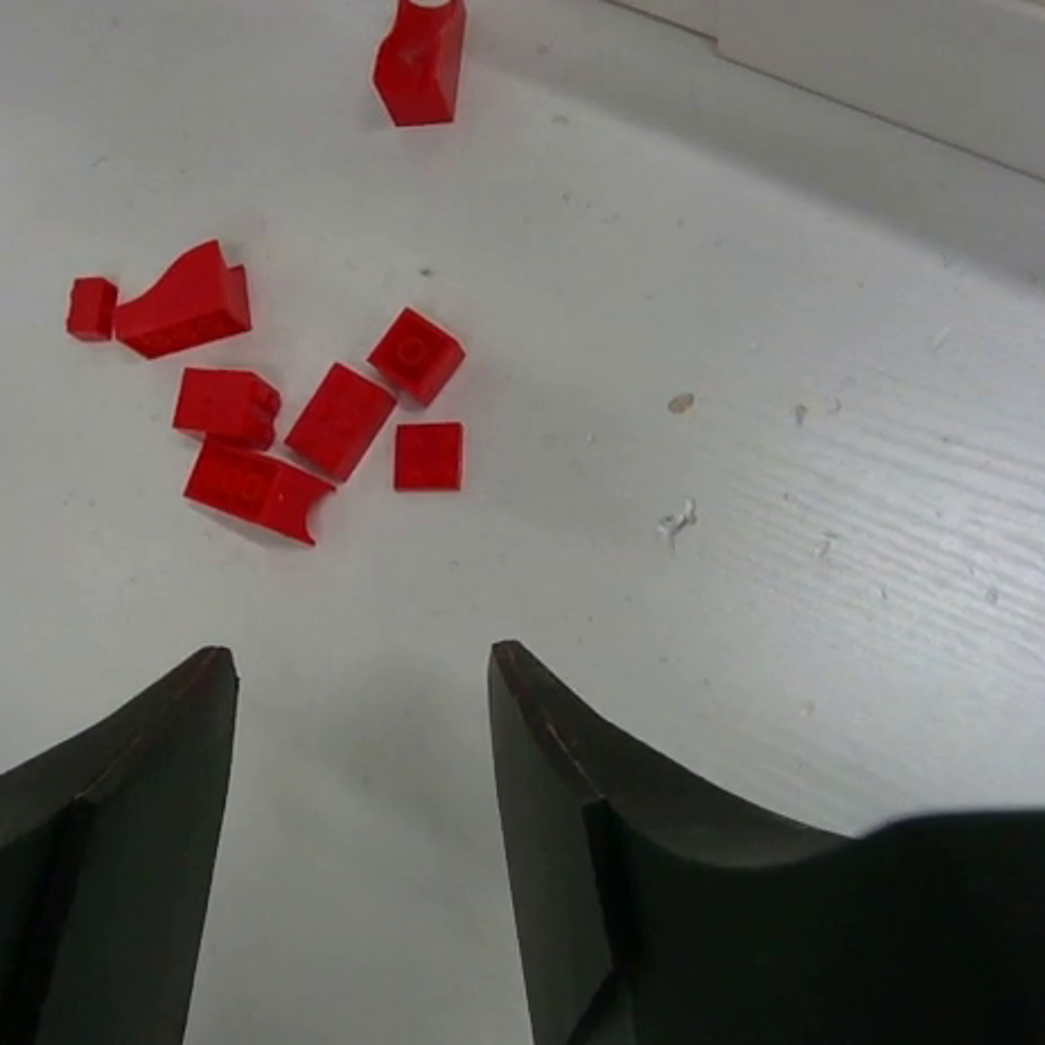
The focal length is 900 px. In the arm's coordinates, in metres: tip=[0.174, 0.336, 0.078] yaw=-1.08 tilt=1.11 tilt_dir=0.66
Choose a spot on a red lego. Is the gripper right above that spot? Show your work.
Red lego: at (350, 407)
Where the gripper would land: (451, 683)
Gap right in the image ≈ -0.020 m
Gap up in the image ≈ 0.065 m
Image right, in the arm's axes = (cos(yaw), sin(yaw)) = (cos(-1.08), sin(-1.08)) = (0.471, -0.882)
Image up, in the arm's axes = (-sin(yaw), cos(yaw)) = (0.882, 0.471)
Move = gap right × image right + gap up × image up = -0.020 × (0.471, -0.882) + 0.065 × (0.882, 0.471) = (0.048, 0.048) m
Goal = tip + move = (0.174, 0.336) + (0.048, 0.048) = (0.222, 0.384) m
Length of the move = √(0.048² + 0.048²) = 0.068 m
Lined up (within 0.02 m)? 0.068 ≥ 0.02, so no
